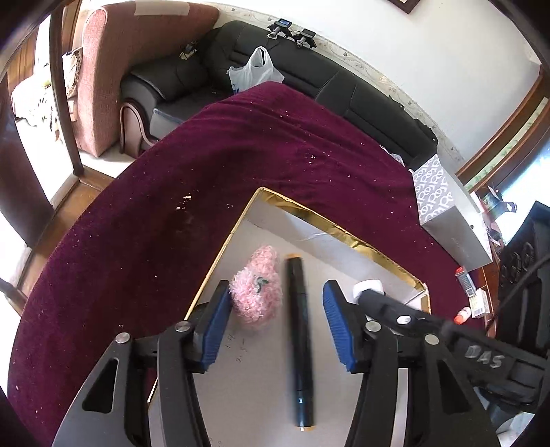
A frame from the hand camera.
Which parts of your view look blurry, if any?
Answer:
The black gripper parts at the lower right.
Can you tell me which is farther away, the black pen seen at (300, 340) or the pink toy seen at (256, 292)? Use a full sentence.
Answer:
Looking at the black pen seen at (300, 340) and the pink toy seen at (256, 292), the one further back is the black pen.
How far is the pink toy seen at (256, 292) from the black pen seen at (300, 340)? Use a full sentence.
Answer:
The distance of the pink toy seen at (256, 292) from the black pen seen at (300, 340) is about 2.6 in.
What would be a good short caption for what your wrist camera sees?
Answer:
A black gripper reaches over an open box holding a fuzzy pink item, a slim black stick and a small white object.
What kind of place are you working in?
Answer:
An indoor room with a dark sofa in the background.
